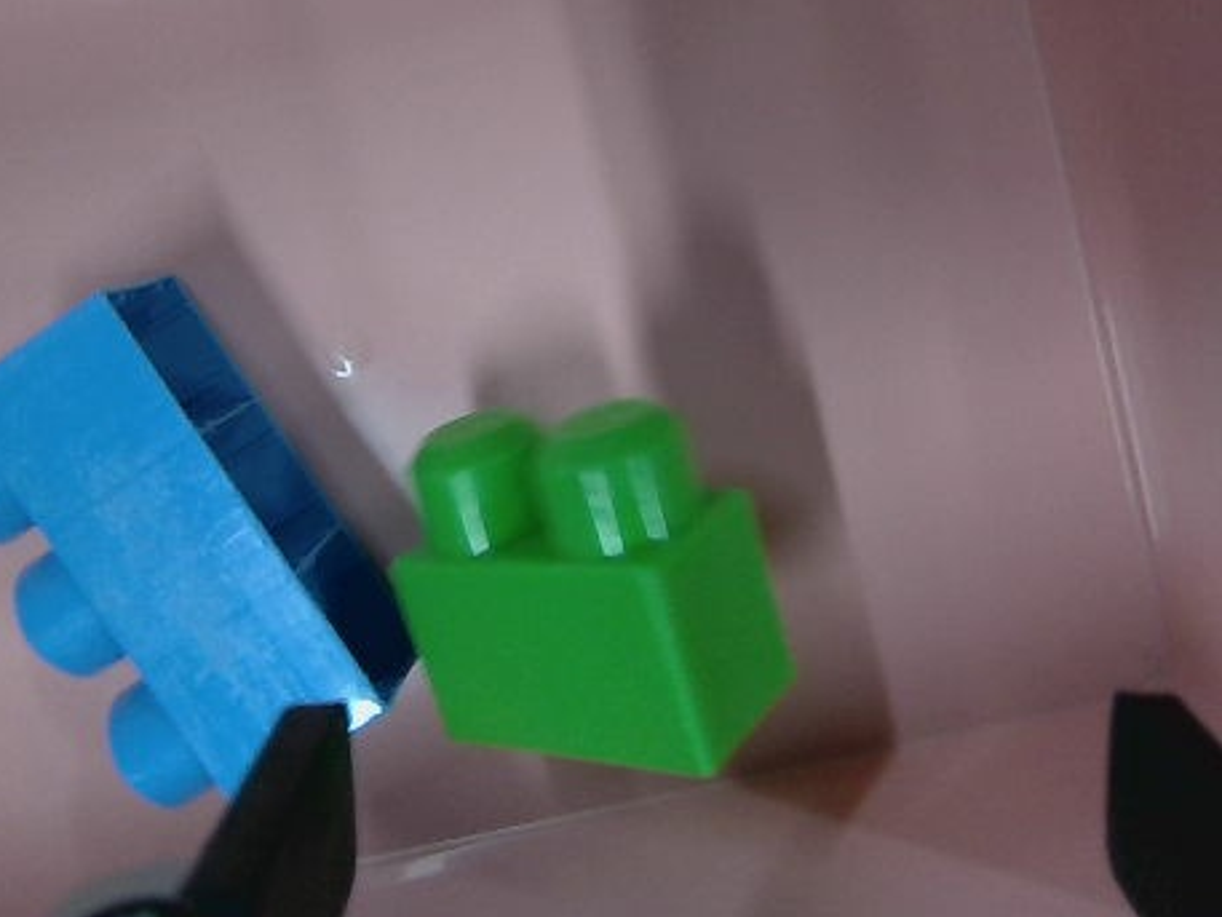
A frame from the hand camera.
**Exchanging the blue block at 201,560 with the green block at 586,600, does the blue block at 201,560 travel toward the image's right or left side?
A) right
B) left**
A

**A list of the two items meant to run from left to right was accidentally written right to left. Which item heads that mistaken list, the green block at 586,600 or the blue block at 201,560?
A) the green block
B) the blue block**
A

